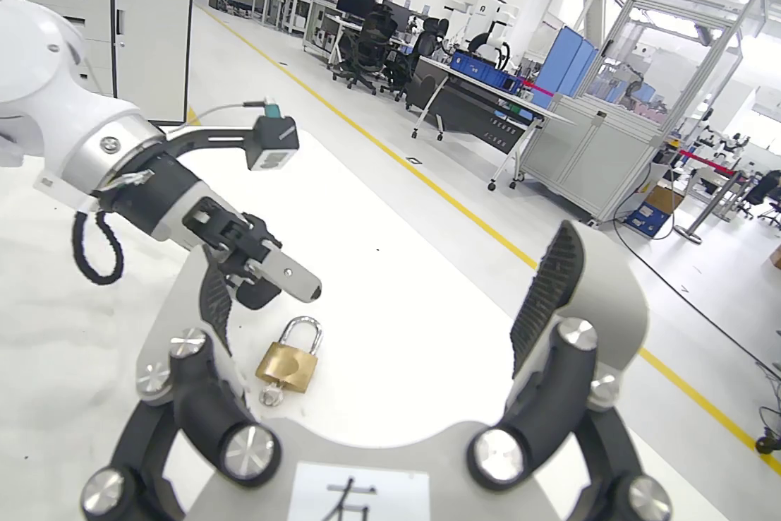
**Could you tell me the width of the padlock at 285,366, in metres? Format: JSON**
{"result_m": 0.043}

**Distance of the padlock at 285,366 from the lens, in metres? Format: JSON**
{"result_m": 0.288}

